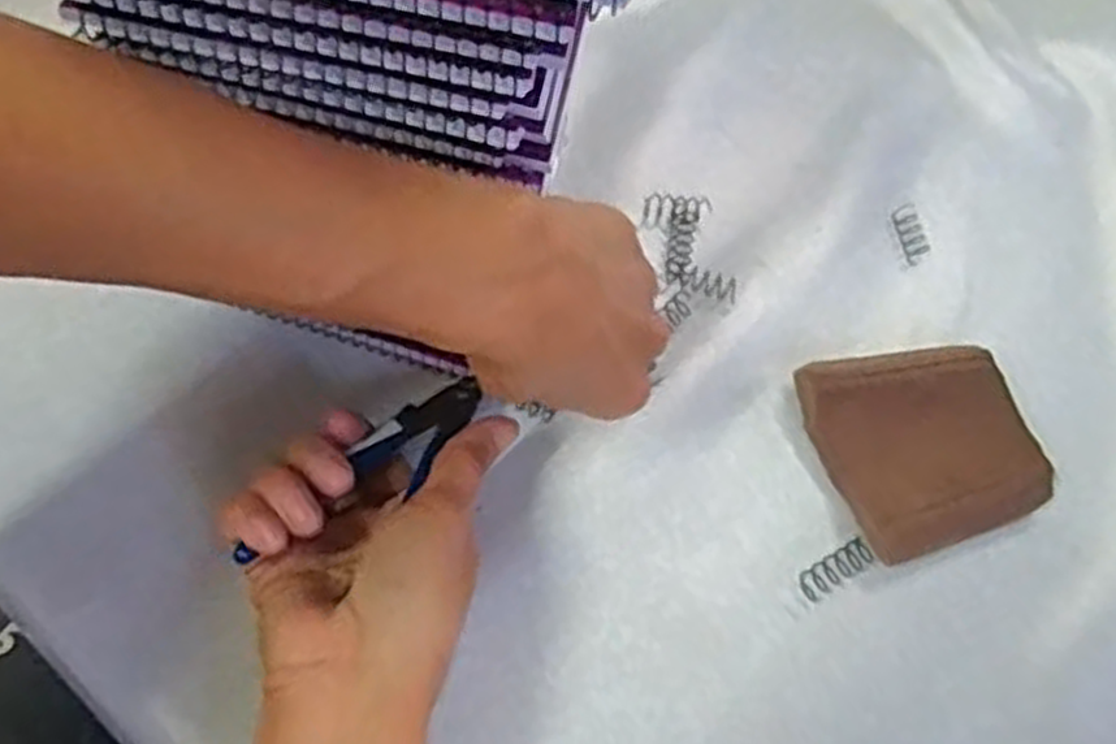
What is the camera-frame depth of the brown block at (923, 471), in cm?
43.4
